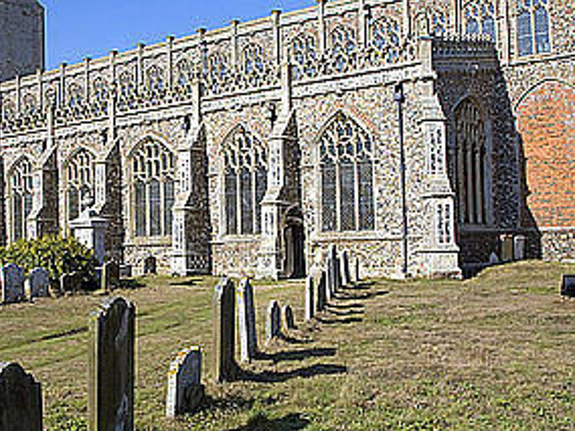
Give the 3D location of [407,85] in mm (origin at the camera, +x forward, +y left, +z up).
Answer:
(23855, -3863, 4209)

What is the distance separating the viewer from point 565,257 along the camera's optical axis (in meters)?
27.8

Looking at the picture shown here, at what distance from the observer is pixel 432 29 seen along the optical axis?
30922mm

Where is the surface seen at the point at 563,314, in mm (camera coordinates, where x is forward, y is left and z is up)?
(14121, -5170, -1868)

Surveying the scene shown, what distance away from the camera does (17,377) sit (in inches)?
194

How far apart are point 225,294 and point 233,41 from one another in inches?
1182

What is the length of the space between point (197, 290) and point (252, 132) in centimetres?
797

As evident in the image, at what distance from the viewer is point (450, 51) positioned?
1011 inches

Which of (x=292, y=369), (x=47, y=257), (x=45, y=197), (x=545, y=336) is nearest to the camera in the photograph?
(x=292, y=369)

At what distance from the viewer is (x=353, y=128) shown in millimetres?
24997

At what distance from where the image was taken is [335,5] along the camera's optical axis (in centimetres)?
3438

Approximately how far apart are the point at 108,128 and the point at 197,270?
27.7 feet

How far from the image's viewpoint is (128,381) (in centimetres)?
643

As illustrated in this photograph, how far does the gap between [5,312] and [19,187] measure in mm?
19678

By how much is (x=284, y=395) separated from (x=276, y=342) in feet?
10.8

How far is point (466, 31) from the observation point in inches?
1208

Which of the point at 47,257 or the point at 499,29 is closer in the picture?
the point at 47,257

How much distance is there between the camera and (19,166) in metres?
35.5

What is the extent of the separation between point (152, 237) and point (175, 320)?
15.4 meters

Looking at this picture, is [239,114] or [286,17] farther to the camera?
[286,17]

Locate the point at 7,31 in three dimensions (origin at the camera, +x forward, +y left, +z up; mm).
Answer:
(51023, 20411, 13401)

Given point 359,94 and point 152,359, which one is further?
point 359,94

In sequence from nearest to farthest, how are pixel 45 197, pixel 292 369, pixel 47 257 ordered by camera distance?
pixel 292 369 < pixel 47 257 < pixel 45 197
